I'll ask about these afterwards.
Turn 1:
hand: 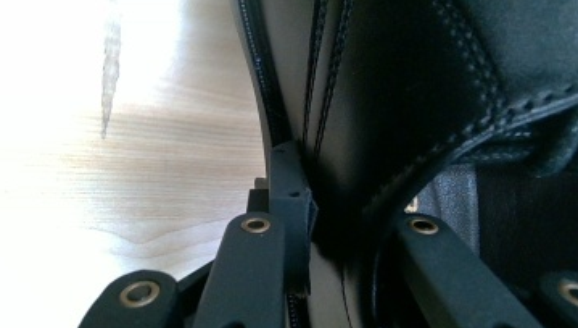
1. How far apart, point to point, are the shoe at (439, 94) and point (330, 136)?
around 2.8cm
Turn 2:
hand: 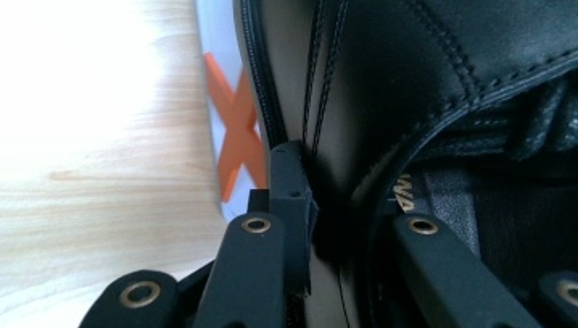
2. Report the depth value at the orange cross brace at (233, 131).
around 27.4cm
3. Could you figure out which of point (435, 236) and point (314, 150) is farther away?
point (314, 150)
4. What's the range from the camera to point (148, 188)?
around 32.9cm
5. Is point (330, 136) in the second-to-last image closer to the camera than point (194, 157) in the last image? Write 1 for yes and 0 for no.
1
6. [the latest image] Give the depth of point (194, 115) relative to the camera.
around 34.0cm
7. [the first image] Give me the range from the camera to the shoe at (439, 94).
around 6.5cm
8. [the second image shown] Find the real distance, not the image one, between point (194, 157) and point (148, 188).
around 5.1cm
